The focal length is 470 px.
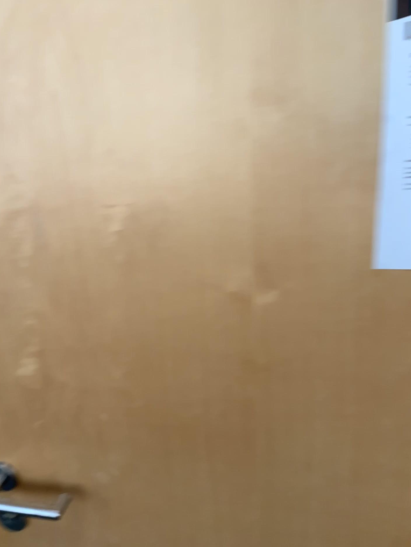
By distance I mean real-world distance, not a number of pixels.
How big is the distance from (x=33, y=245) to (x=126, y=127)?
205 millimetres

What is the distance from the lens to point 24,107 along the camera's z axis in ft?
1.86

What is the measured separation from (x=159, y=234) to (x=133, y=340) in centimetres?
16

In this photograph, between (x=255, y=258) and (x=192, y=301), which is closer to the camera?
(x=255, y=258)

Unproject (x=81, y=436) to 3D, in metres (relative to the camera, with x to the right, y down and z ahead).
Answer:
(-0.19, 0.25, 0.72)

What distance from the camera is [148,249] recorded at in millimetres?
600

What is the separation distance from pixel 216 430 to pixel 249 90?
454 millimetres

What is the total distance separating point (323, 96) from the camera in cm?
50

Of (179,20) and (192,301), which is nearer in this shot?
(179,20)

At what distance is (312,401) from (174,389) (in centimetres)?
19

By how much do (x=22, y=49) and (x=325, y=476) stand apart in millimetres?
677

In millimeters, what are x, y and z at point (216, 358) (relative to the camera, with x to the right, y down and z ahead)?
(15, 114, 633)

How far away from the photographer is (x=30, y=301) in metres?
0.65

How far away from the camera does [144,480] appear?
2.38 feet

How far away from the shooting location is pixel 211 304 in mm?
609

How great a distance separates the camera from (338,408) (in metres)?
0.62

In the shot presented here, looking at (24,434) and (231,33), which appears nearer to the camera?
(231,33)

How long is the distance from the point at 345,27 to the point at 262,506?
64 cm

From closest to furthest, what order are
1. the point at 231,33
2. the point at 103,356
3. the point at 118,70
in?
1. the point at 231,33
2. the point at 118,70
3. the point at 103,356

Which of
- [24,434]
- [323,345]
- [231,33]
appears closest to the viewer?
[231,33]

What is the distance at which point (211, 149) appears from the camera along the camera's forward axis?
0.54 metres

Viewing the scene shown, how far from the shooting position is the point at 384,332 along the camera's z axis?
0.57m

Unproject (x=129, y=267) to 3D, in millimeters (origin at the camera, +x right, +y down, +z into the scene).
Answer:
(-100, -9, 613)
